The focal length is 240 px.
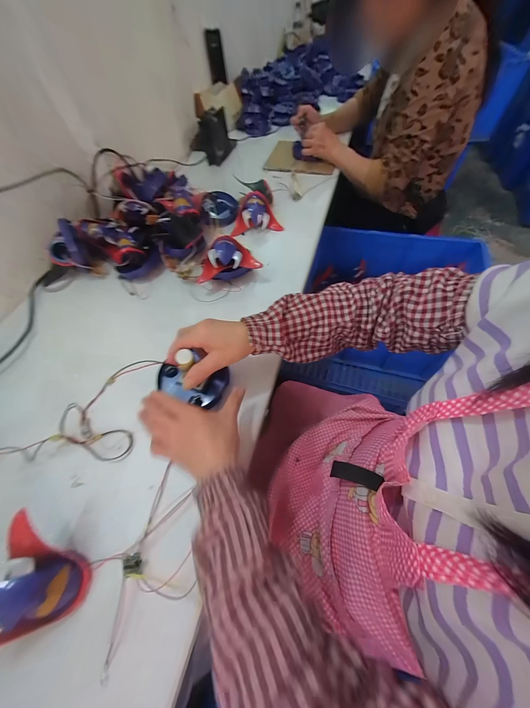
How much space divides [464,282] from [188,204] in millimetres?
539

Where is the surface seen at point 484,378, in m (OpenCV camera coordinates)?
(0.205, 0.024, 0.218)

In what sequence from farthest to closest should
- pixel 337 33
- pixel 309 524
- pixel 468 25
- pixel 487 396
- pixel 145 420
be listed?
1. pixel 337 33
2. pixel 468 25
3. pixel 309 524
4. pixel 145 420
5. pixel 487 396

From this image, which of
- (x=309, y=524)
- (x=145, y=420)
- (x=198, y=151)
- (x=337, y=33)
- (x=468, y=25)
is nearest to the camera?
(x=145, y=420)

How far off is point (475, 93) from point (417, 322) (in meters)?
0.731

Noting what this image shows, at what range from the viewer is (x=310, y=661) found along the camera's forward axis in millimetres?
162

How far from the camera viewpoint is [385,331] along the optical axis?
0.323 m

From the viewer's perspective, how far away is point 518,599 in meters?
0.121

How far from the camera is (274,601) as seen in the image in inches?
7.32

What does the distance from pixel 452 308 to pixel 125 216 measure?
0.659m

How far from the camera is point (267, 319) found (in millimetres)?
320

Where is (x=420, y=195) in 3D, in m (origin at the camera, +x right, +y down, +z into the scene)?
(0.511, -0.512, 0.786)

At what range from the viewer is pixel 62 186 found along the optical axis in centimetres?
56.3

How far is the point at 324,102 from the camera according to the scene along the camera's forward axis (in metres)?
1.069

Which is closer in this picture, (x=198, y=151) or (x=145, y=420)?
(x=145, y=420)

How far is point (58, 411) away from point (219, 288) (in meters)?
0.394

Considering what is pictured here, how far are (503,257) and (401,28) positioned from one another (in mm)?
1555

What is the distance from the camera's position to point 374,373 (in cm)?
78.1

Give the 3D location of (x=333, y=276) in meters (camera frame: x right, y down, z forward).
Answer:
(0.256, -0.280, 0.884)

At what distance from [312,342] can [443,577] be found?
263 millimetres

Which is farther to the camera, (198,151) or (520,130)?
(520,130)

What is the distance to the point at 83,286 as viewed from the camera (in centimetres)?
56.2
